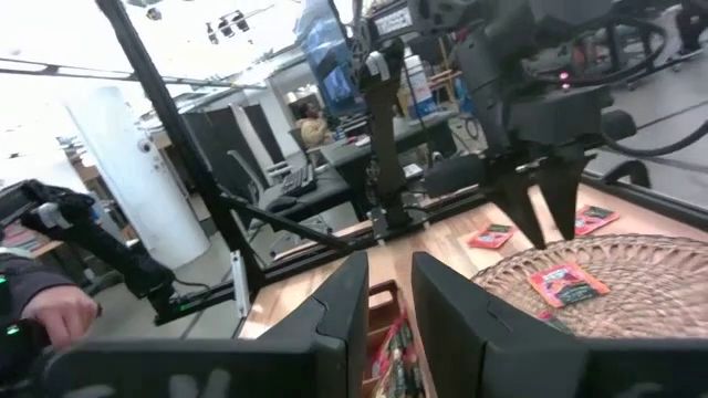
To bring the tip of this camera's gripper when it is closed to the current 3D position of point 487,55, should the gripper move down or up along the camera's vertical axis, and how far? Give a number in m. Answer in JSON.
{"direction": "up", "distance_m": 0.146}

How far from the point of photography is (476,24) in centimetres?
32.3

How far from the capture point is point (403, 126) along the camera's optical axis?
122.3 cm

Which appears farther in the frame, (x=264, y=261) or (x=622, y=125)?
(x=264, y=261)

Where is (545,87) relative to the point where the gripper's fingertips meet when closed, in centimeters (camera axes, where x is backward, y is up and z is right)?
(-20.0, 11.7, 15.5)

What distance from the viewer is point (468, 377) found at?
0.216 feet

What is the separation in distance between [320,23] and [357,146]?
44.8 cm

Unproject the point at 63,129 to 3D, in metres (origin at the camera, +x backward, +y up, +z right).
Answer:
(-3.952, 0.795, -3.238)

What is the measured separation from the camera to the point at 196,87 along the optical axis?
459.1 cm

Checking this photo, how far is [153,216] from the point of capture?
379.9cm

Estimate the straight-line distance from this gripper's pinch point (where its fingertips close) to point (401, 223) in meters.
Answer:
0.706

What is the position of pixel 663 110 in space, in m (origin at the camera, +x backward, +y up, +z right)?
(-3.168, 0.815, 2.747)

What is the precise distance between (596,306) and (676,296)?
0.244ft

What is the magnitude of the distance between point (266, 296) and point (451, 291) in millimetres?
763

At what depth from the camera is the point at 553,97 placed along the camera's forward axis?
0.269 metres

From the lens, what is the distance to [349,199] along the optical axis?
1.191m

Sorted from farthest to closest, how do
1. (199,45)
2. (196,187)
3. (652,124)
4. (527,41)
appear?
(199,45) > (652,124) > (196,187) > (527,41)

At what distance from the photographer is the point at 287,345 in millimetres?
36

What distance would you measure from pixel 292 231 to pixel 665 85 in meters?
4.597

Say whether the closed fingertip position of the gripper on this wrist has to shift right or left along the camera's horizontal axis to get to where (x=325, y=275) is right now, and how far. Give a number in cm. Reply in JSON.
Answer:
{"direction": "left", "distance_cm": 7.2}

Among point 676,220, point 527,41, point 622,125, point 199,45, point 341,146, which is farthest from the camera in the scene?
point 199,45

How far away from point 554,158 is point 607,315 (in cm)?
20.4

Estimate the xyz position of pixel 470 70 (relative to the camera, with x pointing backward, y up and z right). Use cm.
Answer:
(-33.1, 12.1, 10.7)

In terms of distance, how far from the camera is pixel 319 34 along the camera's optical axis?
4.268ft

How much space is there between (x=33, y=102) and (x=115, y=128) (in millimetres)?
1060

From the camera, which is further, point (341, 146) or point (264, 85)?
point (264, 85)

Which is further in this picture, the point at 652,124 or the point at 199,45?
the point at 199,45
